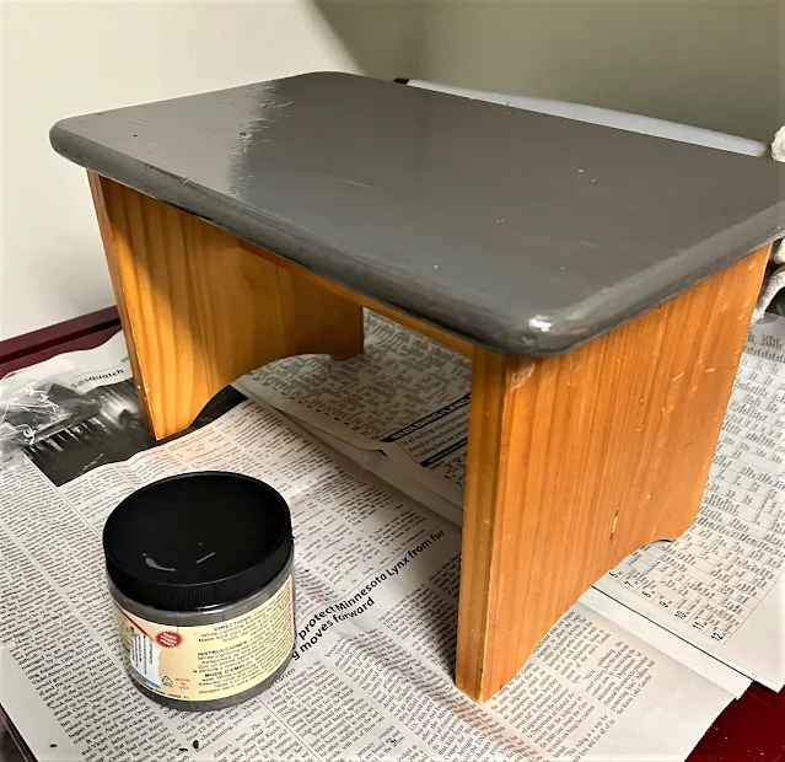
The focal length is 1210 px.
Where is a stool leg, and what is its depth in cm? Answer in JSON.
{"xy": [589, 465], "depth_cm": 59.3}
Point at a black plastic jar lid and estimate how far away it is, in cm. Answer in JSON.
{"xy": [197, 540], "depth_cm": 59.4}
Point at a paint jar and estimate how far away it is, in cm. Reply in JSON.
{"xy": [202, 588], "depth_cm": 56.3}
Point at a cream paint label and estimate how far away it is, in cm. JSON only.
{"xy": [210, 650], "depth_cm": 58.4}
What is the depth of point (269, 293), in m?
0.859
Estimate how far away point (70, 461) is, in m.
0.794
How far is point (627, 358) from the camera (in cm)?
57.2
